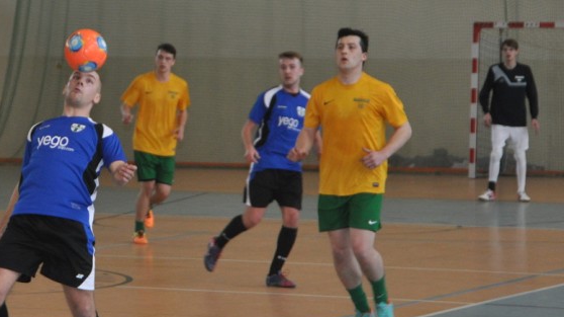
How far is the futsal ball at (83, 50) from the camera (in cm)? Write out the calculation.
Endpoints: (63, 49), (108, 49)
Actual size: about 23.1 cm
Size in pixels = 108 - 63 = 45 px
Focal length: about 2310 px
Depth = focal length * actual size / size in pixels = 2310 * 23.1 / 45 = 1185.8 cm
